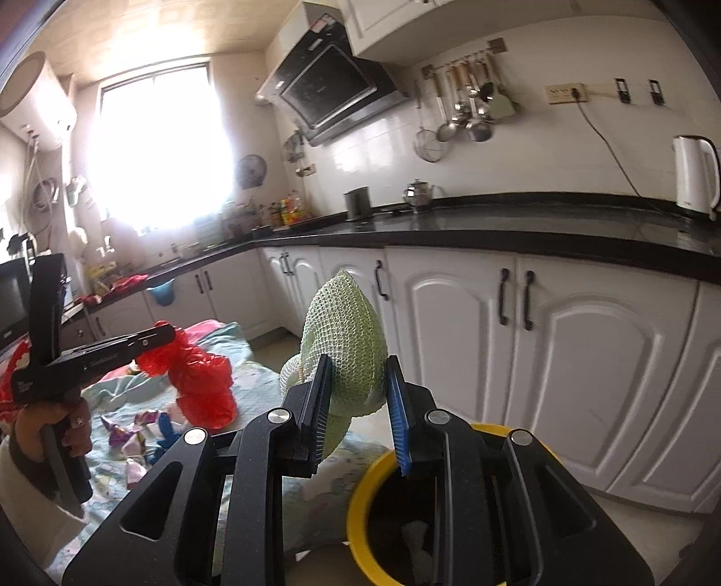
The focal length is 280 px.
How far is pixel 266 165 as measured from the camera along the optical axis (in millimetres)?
2151

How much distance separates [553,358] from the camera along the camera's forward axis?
46.7 cm

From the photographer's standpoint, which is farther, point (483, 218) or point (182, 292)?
point (182, 292)

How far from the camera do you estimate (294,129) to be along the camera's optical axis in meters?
1.947

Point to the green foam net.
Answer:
[344, 346]

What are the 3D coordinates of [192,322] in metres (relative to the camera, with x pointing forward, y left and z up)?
(1.526, 1.054, -0.170)

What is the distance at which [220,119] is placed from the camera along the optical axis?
1.864m

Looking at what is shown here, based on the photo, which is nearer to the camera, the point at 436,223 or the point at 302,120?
the point at 436,223

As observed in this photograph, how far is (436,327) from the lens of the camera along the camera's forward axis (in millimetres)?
733

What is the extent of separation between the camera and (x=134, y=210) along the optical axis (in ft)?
5.244

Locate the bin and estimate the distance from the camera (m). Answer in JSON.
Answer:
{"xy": [360, 504], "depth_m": 0.269}

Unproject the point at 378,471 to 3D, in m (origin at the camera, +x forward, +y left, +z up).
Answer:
(0.315, -0.027, -0.235)

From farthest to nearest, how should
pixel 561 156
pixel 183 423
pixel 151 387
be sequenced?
1. pixel 561 156
2. pixel 151 387
3. pixel 183 423

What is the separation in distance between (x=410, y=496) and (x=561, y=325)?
41.6 centimetres

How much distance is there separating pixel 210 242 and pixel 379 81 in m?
1.724

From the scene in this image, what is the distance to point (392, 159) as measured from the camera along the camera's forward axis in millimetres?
1327

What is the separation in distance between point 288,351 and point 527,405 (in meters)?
1.470

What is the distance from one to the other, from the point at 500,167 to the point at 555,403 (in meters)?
0.873

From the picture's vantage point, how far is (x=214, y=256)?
1.582 meters
